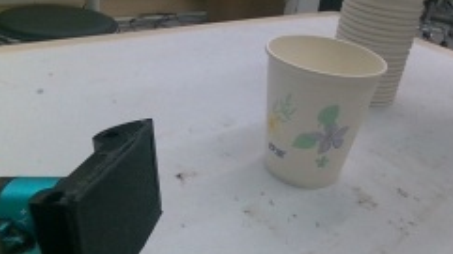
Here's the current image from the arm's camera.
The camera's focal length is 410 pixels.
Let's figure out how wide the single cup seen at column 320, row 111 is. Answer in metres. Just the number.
0.058
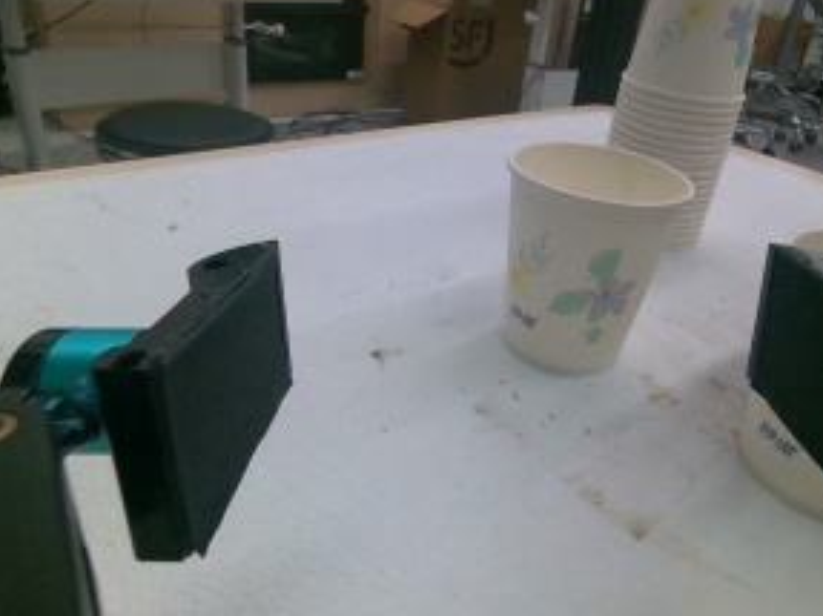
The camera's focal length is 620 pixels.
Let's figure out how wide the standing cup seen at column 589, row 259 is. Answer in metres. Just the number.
0.057
